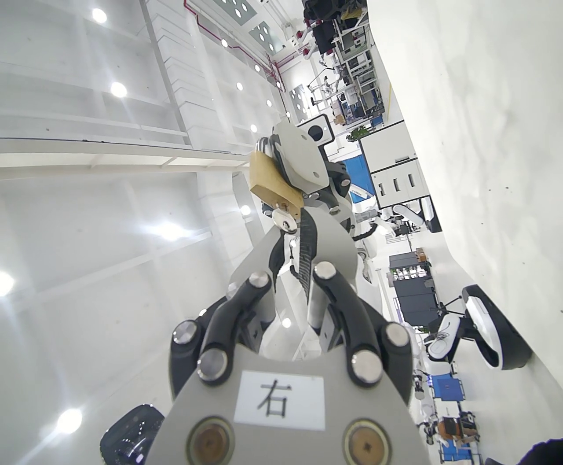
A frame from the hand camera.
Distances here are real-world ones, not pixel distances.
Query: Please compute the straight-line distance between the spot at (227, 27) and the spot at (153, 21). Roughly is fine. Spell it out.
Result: One hundred ninety-three centimetres.
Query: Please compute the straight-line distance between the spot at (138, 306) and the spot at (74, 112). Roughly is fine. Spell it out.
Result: Two hundred seventy-six centimetres.
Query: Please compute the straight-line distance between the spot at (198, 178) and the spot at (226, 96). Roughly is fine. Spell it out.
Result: Two hundred thirty-two centimetres.
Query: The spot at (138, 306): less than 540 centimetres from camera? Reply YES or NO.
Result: YES.
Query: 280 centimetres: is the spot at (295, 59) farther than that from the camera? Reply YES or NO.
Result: YES.
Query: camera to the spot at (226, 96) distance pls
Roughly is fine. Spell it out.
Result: Four hundred eighty-four centimetres.
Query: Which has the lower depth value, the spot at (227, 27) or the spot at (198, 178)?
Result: The spot at (198, 178).
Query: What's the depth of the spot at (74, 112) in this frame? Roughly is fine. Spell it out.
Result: Two hundred fifty-three centimetres.
